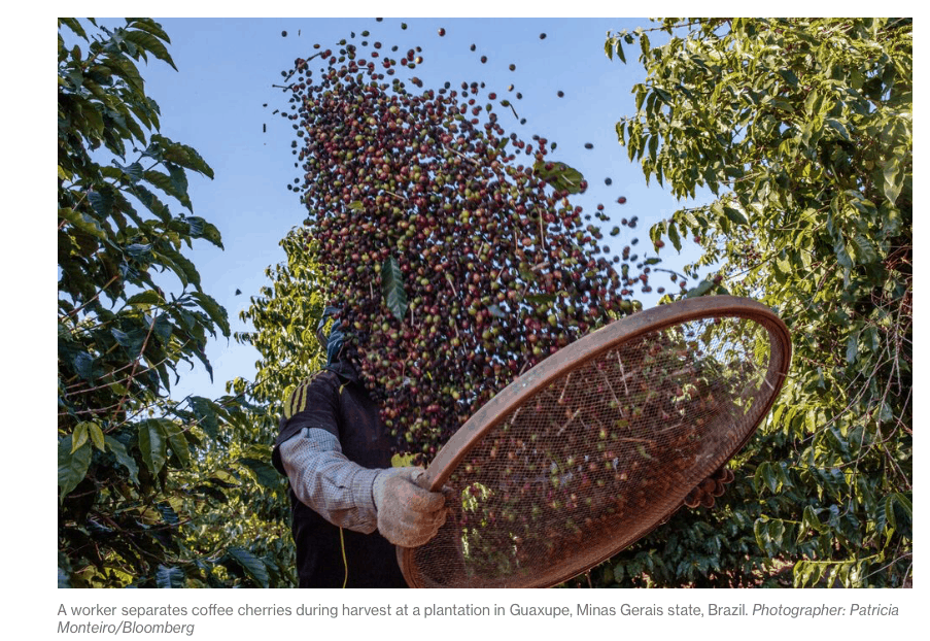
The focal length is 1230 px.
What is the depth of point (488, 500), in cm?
187.8
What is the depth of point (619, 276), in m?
1.961
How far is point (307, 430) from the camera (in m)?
2.277
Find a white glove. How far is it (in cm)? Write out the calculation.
Pixel: (407, 507)
Endpoints: (385, 470), (425, 542)
Size in the image = √((425 − 385)² + (542 − 470)²) = 82 px
True size ≈ 12.3 cm
Distance from the camera = focal length × true size / size in the image = 1230 × 12.3 / 82 = 184.5 cm
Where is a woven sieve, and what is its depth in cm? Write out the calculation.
Pixel: (598, 444)
Endpoints: (407, 580), (775, 317)
Size in the image = √((775 − 407)² + (580 − 317)²) = 452 px
True size ≈ 69.7 cm
Distance from the camera = focal length × true size / size in the image = 1230 × 69.7 / 452 = 189.7 cm
